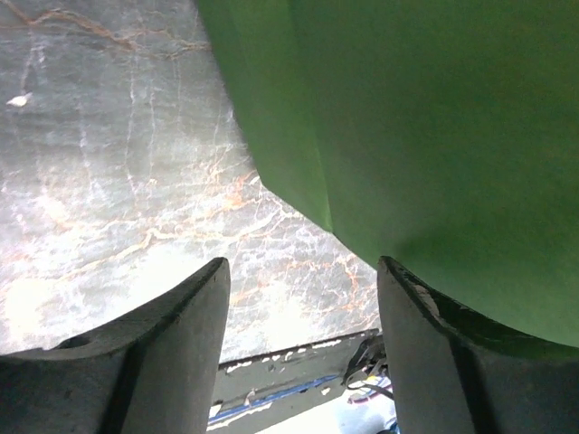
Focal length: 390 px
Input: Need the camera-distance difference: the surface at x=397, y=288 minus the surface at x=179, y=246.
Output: -9.2 centimeters
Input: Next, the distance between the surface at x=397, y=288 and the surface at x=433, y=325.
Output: 3.4 centimeters
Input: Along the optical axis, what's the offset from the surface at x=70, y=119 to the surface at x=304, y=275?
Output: 15.3 centimeters
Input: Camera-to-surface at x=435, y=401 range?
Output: 8.5 centimeters
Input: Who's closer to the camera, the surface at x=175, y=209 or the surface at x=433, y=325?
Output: the surface at x=433, y=325
